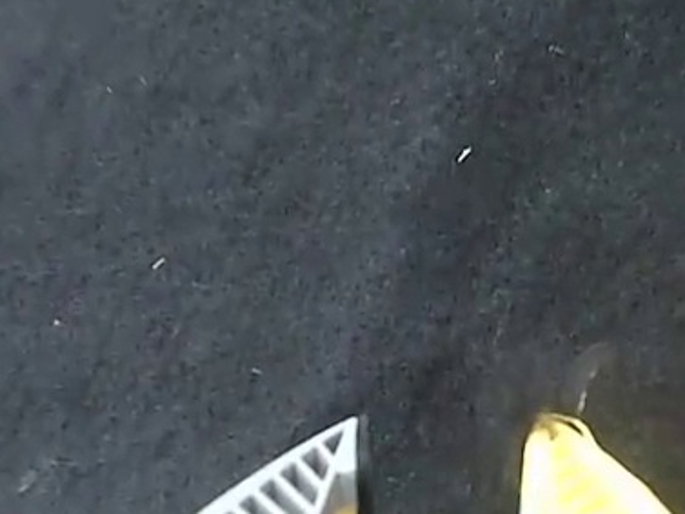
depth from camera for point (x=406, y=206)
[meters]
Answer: 0.166
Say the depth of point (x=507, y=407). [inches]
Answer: 5.9
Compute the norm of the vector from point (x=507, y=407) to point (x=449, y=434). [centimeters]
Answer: 1.2
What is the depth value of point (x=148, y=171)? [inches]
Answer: 7.1
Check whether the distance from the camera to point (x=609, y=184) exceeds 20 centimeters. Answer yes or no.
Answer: no
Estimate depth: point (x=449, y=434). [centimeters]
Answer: 15.0
